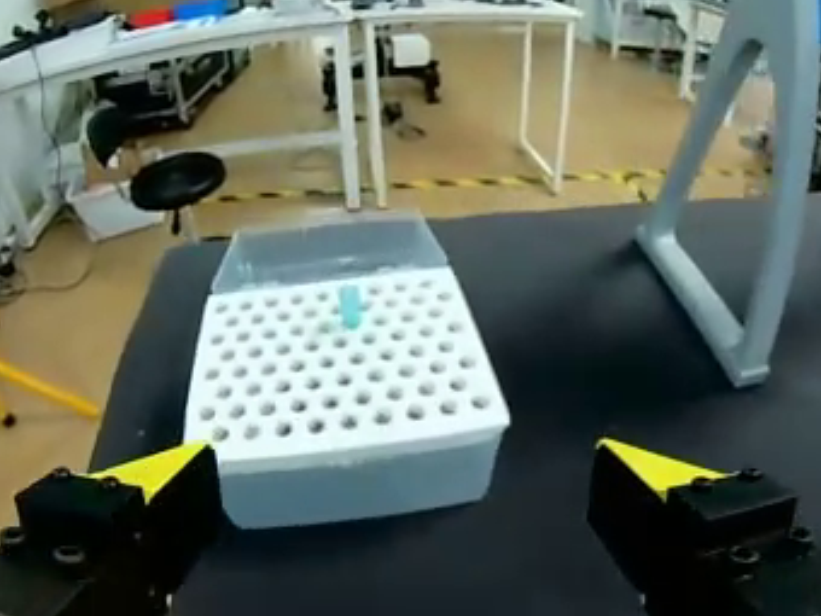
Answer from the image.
Q1. What's the actual width across the tip box located at 339,382 in cm?
A1. 13.1 centimetres

